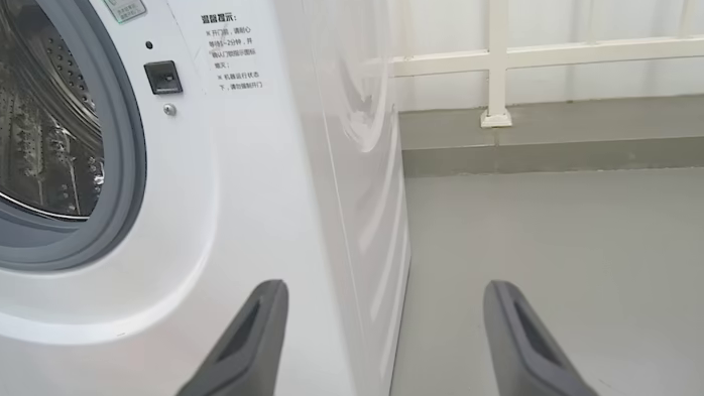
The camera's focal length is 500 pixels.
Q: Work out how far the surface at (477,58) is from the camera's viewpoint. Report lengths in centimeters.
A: 121 cm
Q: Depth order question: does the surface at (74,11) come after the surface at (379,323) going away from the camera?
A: no
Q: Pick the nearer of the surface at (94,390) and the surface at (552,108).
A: the surface at (94,390)
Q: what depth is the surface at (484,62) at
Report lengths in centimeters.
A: 121 cm
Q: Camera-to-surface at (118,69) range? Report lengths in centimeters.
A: 37 cm
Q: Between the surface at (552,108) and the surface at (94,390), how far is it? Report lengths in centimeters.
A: 120 cm
